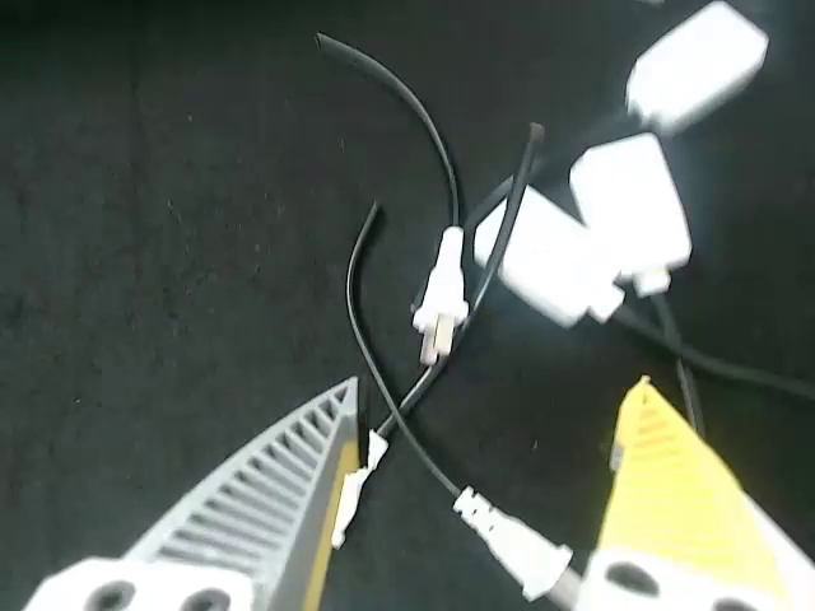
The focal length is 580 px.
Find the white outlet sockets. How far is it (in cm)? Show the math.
Position in the image: (632, 204)
Edge pixels: (607, 144), (660, 292)
Size in the image = √((660 - 607)² + (292 - 144)²) = 157 px
True size ≈ 5.9 cm
Depth = focal length × true size / size in the image = 580 × 5.9 / 157 = 21.8 cm
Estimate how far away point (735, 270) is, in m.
0.226
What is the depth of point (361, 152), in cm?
25.3
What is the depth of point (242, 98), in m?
0.265
